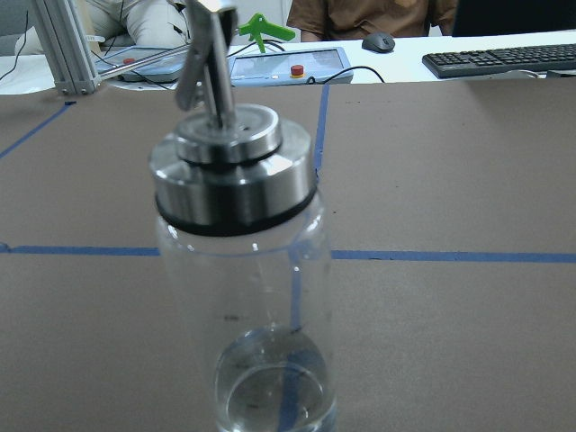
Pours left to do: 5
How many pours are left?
5 pours
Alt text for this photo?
A clear dispenser bottle with a metal top stands on a brown table marked with blue lines.
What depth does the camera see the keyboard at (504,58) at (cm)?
95.6
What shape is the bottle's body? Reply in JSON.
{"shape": "cylindrical"}
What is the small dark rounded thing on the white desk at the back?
It is a computer mouse.
